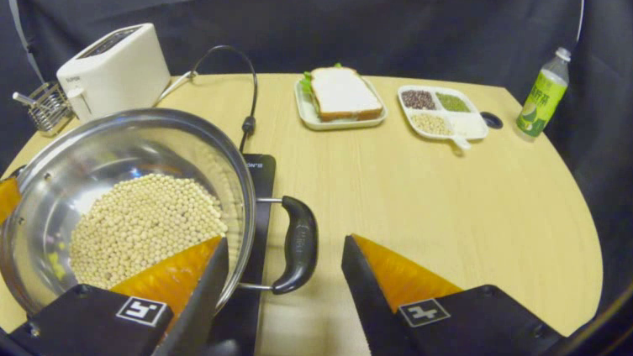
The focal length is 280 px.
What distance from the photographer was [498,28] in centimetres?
52.1

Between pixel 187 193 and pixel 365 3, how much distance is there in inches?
23.13

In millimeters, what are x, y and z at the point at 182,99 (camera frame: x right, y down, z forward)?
(-264, -171, 467)

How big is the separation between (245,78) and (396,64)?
39.7 cm

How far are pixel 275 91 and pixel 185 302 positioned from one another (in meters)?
0.480

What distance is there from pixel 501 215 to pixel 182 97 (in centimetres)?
61.3

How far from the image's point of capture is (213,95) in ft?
1.565

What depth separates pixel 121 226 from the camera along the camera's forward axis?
0.715 feet

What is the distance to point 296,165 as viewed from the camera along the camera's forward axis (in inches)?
15.03

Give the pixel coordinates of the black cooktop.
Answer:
(259, 181)

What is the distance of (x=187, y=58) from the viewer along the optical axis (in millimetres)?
568

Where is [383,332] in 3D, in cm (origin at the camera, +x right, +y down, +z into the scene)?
(2.7, 6.8, 8.6)

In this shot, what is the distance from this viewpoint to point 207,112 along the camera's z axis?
1.452ft

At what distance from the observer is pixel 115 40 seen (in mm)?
333

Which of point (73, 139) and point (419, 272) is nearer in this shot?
point (419, 272)

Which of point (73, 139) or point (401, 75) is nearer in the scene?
point (73, 139)

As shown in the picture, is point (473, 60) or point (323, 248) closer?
point (323, 248)

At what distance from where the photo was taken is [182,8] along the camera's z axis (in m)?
0.449
